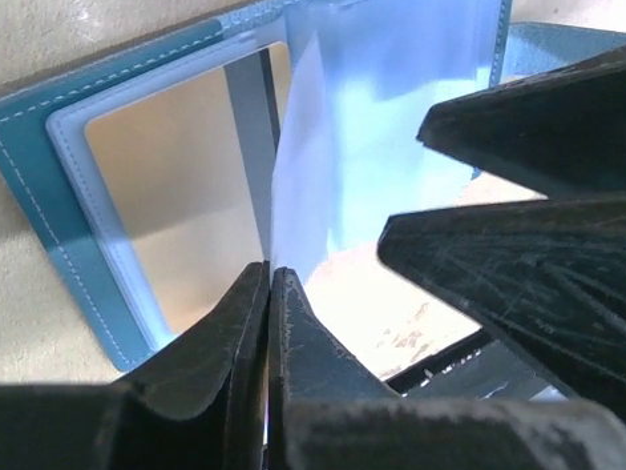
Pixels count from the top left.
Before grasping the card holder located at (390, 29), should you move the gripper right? Yes.
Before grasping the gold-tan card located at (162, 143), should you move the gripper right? No.
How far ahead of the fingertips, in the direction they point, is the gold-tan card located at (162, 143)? 2.7 centimeters.
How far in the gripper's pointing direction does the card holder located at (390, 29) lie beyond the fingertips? 6.1 centimeters.
